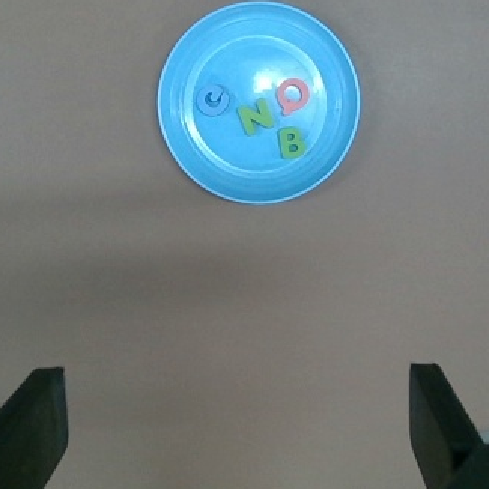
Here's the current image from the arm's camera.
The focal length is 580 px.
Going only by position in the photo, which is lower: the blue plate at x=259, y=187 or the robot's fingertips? the robot's fingertips
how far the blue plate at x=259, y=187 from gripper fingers roughly 0.419 m
